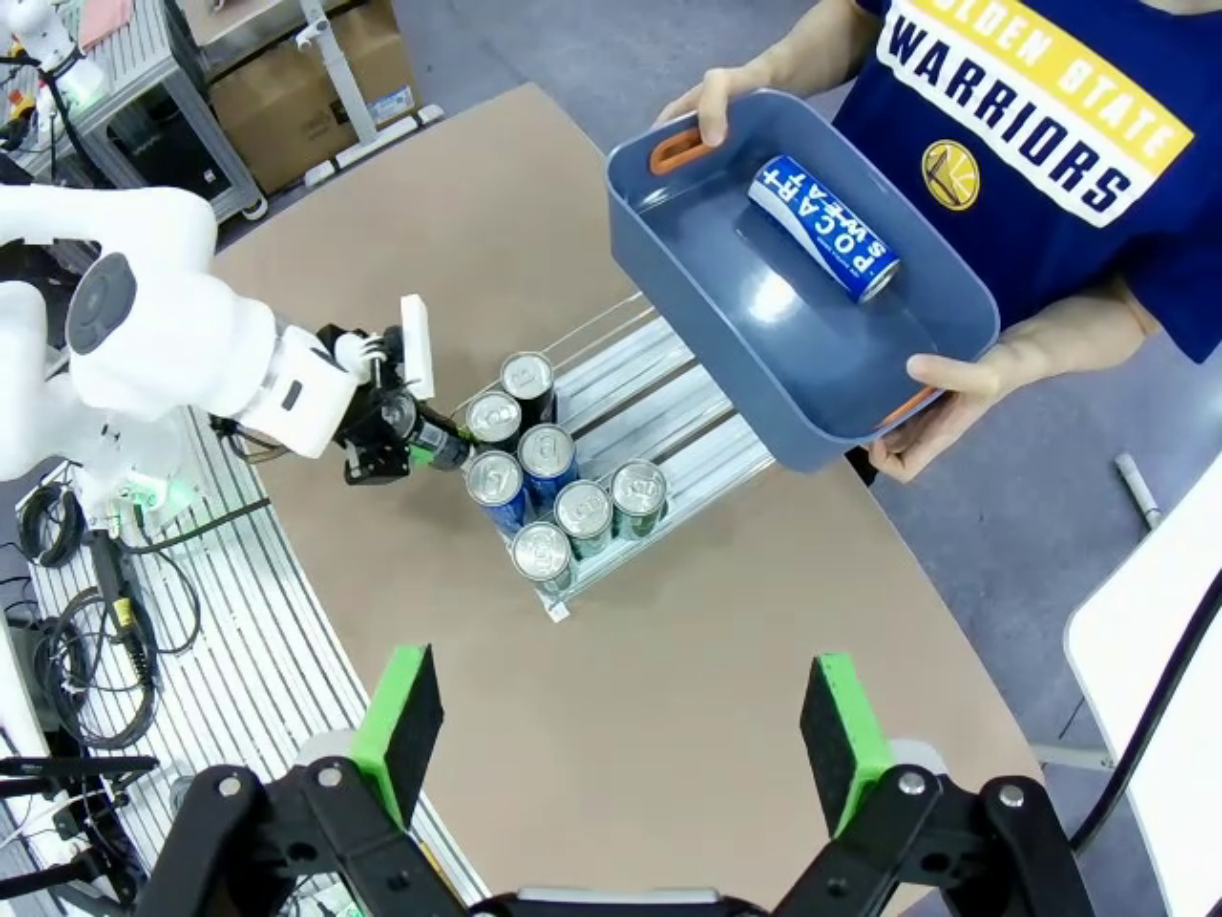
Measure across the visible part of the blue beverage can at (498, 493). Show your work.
Actual size ~ 4.6 cm
Opposite edges: (483, 507), (522, 473)
Size in pixels = sqrt((522 - 483)**2 + (507 - 473)**2) = 52 px
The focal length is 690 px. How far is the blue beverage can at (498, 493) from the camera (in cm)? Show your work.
Distance from the camera = focal length * actual size / size in pixels = 690 * 4.6 / 52 = 61.0 cm
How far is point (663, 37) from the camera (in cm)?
203.0
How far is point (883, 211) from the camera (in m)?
0.497
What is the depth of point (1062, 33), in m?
0.330
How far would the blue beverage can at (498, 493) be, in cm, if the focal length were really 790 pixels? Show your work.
Distance from the camera = focal length * actual size / size in pixels = 790 * 4.6 / 52 = 69.9 cm
